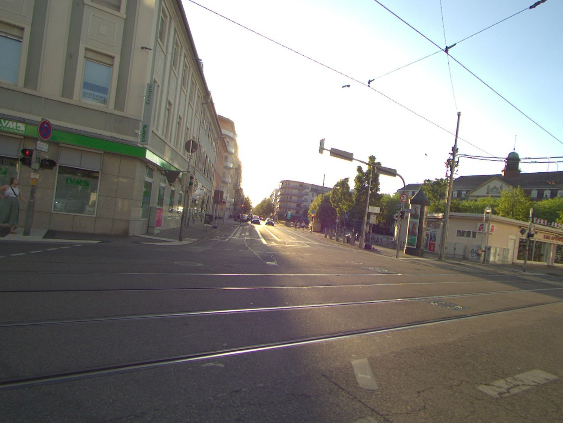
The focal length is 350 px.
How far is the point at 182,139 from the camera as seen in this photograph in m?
24.1

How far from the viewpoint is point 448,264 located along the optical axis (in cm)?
2227

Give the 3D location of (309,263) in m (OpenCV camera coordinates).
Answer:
(1.11, 1.98, 13.53)

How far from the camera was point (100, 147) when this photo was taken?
1420 centimetres

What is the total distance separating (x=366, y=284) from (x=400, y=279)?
8.14 feet

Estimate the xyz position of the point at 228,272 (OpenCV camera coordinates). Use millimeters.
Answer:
(-1401, 1569, 9303)

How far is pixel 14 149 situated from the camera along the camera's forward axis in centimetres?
1289

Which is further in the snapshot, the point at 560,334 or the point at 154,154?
the point at 154,154

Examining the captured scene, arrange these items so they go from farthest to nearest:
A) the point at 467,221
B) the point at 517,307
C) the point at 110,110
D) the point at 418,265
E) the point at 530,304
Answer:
1. the point at 467,221
2. the point at 418,265
3. the point at 110,110
4. the point at 530,304
5. the point at 517,307

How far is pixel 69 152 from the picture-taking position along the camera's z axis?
14006 mm

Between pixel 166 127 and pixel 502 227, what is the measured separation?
28.7 m

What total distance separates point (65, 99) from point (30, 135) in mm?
1890

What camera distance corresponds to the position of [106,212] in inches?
582

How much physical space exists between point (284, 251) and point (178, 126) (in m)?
11.2

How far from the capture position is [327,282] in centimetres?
967

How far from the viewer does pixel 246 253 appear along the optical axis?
1569cm

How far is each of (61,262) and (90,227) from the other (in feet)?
22.1

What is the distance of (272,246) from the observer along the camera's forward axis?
21.7 meters

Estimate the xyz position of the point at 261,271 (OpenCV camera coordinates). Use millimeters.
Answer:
(-558, 1708, 10253)

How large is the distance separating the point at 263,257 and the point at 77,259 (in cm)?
717

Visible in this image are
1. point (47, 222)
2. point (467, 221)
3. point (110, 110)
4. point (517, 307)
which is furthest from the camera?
point (467, 221)

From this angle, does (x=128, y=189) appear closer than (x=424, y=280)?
No
